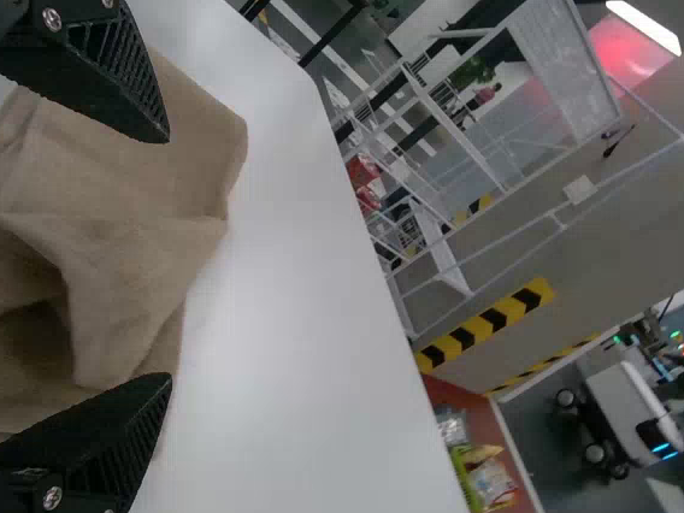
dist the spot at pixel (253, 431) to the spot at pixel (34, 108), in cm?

31

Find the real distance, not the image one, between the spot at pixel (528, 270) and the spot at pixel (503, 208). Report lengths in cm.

39

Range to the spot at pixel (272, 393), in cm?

40

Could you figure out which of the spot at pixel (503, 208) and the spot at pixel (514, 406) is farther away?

spot at pixel (514, 406)

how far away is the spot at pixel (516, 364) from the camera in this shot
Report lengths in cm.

272

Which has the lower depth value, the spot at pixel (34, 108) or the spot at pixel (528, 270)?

spot at pixel (34, 108)

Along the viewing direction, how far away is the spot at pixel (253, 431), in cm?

36

